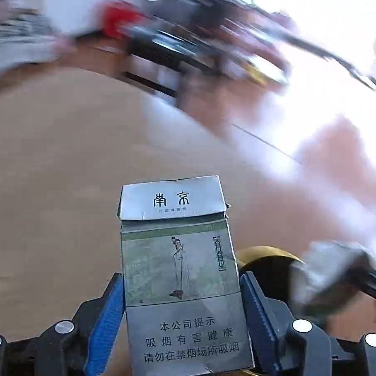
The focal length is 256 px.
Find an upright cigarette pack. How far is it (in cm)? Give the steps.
Location: (183, 277)
Opposite edges: (124, 285), (237, 272)
Apparent size = √((237 - 124)² + (285 - 272)²) = 114 px
Actual size ≈ 5.1 cm
Depth = focal length · actual size / apparent size = 256 · 5.1 / 114 = 11.5 cm
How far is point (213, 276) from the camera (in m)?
0.110
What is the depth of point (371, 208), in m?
0.948
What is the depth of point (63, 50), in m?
1.456
